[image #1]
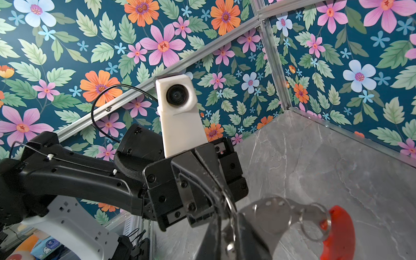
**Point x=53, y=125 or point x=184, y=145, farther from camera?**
Point x=53, y=125 is farther.

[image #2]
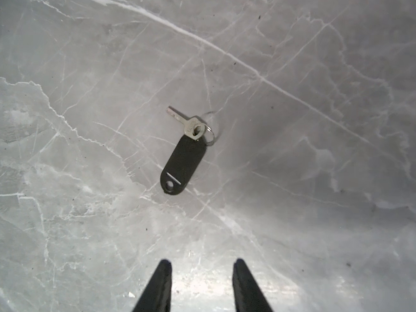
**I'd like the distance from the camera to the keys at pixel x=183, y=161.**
Estimated at 16.1 cm.

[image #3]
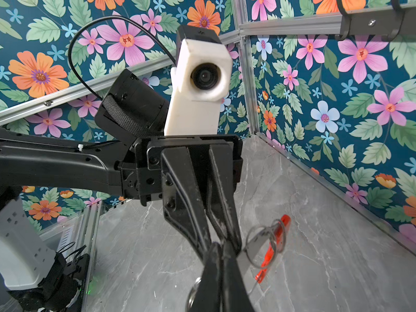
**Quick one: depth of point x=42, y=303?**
Estimated at 42.6 cm.

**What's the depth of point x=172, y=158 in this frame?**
It's 13.9 cm away.

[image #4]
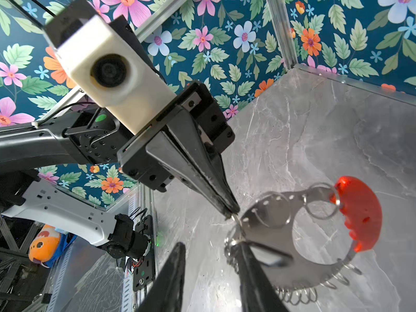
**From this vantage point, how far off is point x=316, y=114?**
It's about 48.2 cm away.

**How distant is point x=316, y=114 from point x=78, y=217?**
I'd say 63.9 cm.

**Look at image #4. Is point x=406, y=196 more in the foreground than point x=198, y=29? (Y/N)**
Y.

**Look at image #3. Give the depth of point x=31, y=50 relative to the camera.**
It's roughly 48.5 cm from the lens.

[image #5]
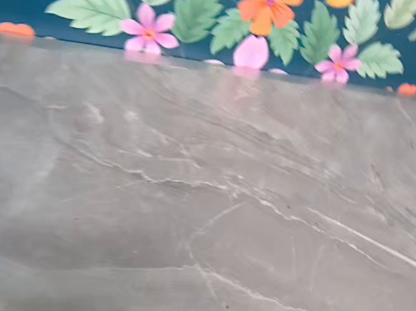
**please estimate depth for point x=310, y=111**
That's 48.5 cm.

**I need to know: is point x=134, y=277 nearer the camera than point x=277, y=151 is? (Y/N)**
Y.

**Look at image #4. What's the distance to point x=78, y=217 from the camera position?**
Maybe 39.4 cm.

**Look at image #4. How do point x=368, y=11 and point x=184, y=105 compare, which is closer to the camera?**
It looks like point x=184, y=105 is nearer.

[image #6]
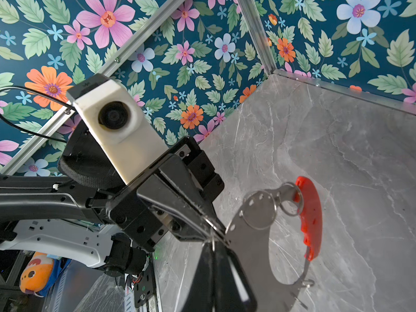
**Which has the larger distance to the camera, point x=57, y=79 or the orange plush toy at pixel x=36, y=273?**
Probably the orange plush toy at pixel x=36, y=273.

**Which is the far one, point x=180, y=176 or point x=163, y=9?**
I'd go with point x=163, y=9.

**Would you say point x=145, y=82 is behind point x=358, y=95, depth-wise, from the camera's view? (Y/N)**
Y.

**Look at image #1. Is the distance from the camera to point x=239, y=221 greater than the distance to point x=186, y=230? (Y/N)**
N.

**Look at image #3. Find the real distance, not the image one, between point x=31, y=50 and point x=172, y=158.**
Looks like 61.3 cm.

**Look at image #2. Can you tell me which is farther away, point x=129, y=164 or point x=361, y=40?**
Point x=129, y=164 lies farther out.

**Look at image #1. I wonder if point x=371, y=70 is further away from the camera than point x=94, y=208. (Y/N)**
N.

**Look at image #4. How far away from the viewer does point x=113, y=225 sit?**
The camera is 45.6 cm from point x=113, y=225.

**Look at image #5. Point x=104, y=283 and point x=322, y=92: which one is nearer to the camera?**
Point x=104, y=283 is the nearer one.

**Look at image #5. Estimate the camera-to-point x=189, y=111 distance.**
It's about 43.3 cm away.

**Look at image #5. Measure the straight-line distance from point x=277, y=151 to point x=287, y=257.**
Roughly 11.6 cm.

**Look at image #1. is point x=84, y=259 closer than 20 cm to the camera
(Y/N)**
N.

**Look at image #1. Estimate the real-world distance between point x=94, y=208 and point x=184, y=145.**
Around 79.9 cm, point to point.

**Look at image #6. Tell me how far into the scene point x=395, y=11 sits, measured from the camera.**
It's 29.8 cm away.

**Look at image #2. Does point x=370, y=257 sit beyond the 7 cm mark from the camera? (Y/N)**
Y.

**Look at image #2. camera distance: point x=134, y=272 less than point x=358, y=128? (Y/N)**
N.

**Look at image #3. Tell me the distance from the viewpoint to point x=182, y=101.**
The camera is 15.2 cm from point x=182, y=101.

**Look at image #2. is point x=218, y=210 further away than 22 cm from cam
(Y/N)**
N.

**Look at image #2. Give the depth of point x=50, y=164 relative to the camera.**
The depth is 19.9 cm.

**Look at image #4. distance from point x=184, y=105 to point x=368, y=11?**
Best guess: 48.8 cm.

